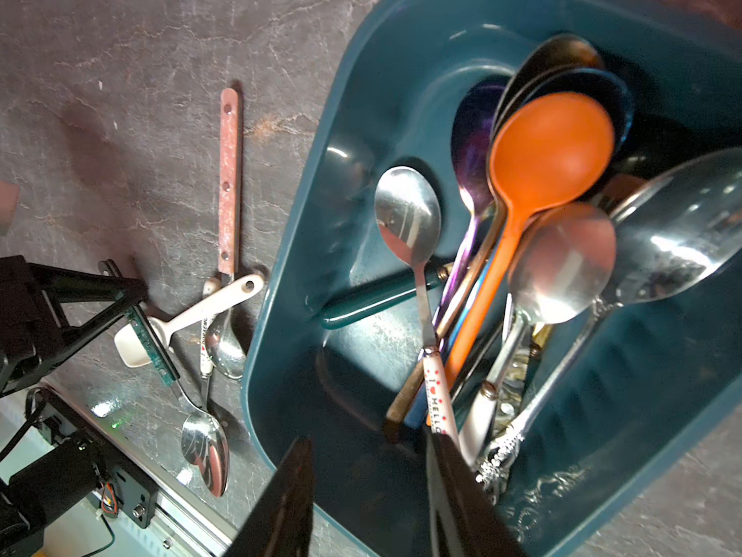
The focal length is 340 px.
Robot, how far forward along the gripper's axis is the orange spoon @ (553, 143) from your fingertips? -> 6.7 centimetres
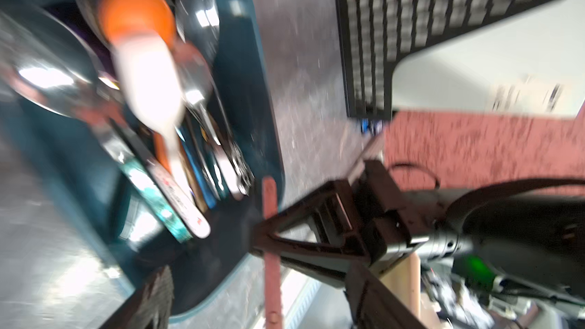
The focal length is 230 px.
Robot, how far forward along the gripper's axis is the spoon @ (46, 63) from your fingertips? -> 6.0 centimetres
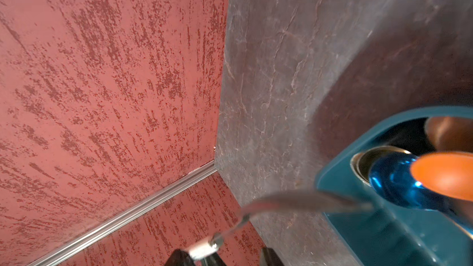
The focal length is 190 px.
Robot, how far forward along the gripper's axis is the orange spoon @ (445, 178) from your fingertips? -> 4.5 centimetres
